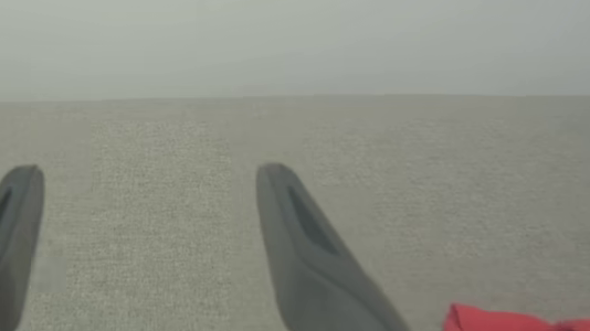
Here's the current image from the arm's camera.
| closer to viewer pixel column 133, row 199 vs pixel column 547, row 194 | pixel column 133, row 199 |
| depth reading for pixel column 541, row 134 | 18.0 inches |
| proximity winner pixel column 38, row 14 vs pixel column 562, row 151 | pixel column 562, row 151 |
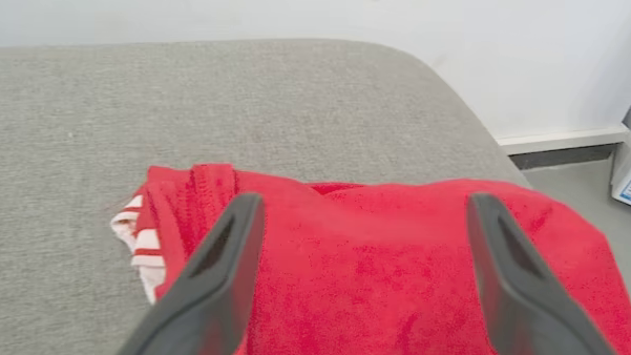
| closer to viewer pixel column 372, row 305 vs pixel column 421, row 152 | pixel column 372, row 305 |
| depth reading for pixel column 415, row 82 | 15.6 inches |
| proximity winner pixel column 50, row 349 vs pixel column 276, row 48 | pixel column 50, row 349 |
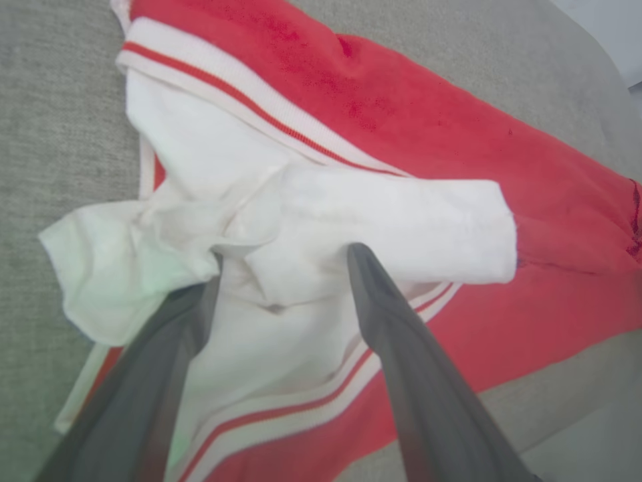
| closer to viewer pixel column 556, row 152 vs the white sleeve at column 392, row 228 | the white sleeve at column 392, row 228 |
| depth reading for pixel column 47, row 156 | 3.6 inches |
| proximity winner pixel column 64, row 216 vs pixel column 354, row 50 | pixel column 64, row 216 |
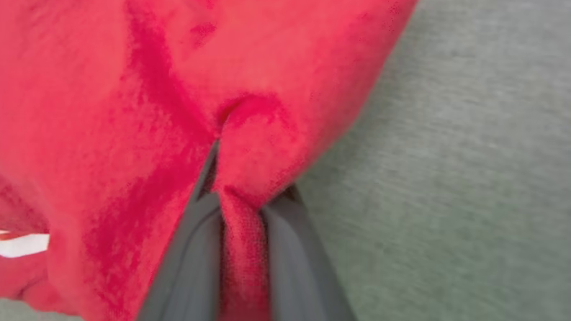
| depth reading for the garment at column 108, row 88 | 4.5 inches |
